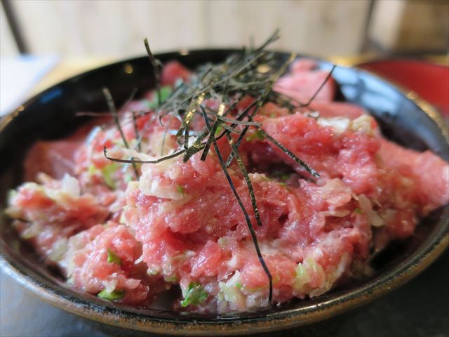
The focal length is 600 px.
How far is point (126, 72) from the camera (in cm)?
28.7
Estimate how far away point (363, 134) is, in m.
0.199
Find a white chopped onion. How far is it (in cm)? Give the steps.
Pixel: (335, 123)
Endpoints: (316, 121), (349, 126)
Size in pixels = √((349 − 316)² + (126 − 121)²) = 33 px
Actual size ≈ 1.1 cm
Distance = focal length × actual size / size in pixels = 600 × 1.1 / 33 = 20.0 cm
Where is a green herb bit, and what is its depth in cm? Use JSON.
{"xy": [194, 295], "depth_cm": 18.1}
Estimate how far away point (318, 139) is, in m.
0.200
